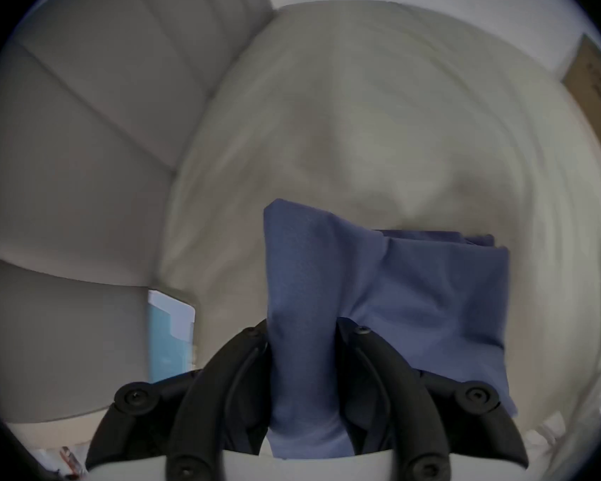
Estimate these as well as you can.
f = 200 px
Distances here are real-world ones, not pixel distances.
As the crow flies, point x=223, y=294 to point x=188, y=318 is six centimetres.
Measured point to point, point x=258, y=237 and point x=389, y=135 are eighteen centimetres apart.
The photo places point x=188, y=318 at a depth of nineteen centimetres.
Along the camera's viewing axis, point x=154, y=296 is twenty centimetres out.
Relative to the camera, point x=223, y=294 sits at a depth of nineteen centimetres.
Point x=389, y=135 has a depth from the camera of nineteen centimetres.
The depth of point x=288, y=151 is twenty-one centimetres.
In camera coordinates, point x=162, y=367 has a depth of nineteen centimetres.
